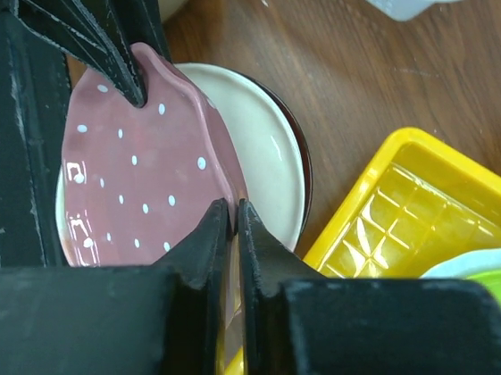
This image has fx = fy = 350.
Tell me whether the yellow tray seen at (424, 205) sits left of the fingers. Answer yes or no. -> no
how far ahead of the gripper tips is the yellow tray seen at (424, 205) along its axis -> 8.6 cm
